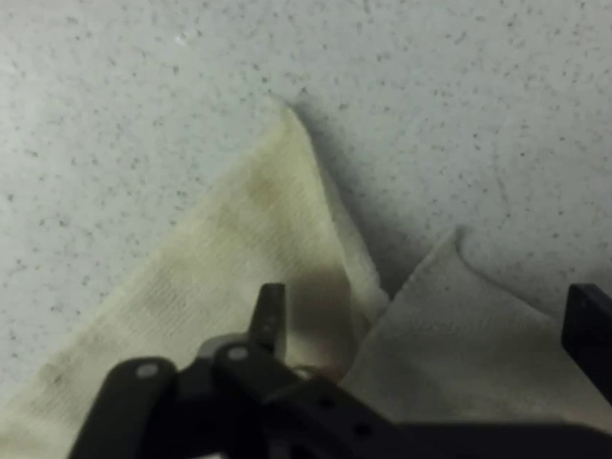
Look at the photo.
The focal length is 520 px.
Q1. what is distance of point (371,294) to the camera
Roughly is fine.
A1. Approx. 17 cm

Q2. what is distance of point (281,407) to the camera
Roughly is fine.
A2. Approx. 9 cm

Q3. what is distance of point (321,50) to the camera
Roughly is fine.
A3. Approx. 16 cm

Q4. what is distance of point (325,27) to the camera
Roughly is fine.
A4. Approx. 16 cm

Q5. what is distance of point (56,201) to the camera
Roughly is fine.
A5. Approx. 17 cm

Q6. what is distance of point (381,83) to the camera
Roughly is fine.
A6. Approx. 16 cm

